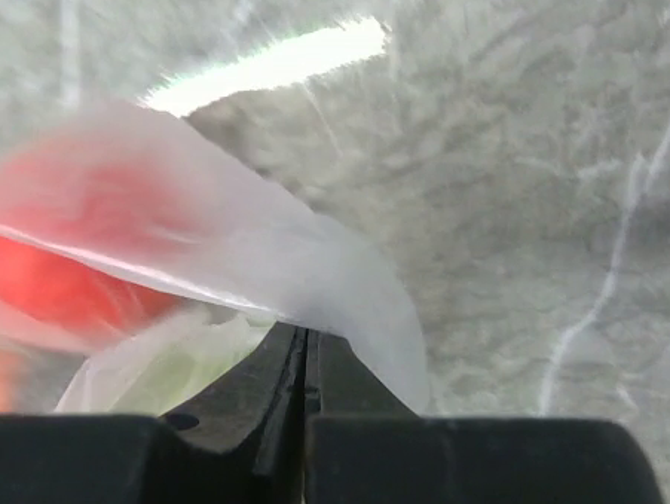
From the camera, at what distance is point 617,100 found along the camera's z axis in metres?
0.185

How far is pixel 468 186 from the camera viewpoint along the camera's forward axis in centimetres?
20.9

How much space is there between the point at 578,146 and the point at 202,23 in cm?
14.6

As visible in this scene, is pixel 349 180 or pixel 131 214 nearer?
pixel 349 180

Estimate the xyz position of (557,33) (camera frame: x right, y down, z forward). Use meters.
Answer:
(0.072, -0.070, 0.185)

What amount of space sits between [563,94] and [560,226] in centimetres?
4.5

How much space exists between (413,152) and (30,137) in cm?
17.9

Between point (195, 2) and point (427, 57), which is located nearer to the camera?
point (427, 57)

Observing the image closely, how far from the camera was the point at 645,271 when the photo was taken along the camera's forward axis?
19.7cm

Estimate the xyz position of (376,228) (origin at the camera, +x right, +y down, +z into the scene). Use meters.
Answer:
(0.016, -0.009, 0.225)

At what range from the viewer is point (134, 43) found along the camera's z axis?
0.236m

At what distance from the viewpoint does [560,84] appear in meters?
0.189

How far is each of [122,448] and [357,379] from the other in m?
0.062

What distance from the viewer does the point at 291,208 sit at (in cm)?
23.3

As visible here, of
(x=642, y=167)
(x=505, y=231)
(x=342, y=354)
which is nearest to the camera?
(x=342, y=354)

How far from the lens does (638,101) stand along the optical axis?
184mm

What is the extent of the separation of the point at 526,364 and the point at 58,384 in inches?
9.21

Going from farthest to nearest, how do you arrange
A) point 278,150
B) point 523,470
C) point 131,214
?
point 131,214 → point 278,150 → point 523,470

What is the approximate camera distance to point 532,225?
0.205 metres

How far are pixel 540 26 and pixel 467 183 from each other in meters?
0.057

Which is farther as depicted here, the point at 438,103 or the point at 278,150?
the point at 278,150

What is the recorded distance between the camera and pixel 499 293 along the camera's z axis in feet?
0.709

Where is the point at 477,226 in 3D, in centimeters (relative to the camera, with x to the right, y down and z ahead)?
(5.2, -0.9, 21.2)
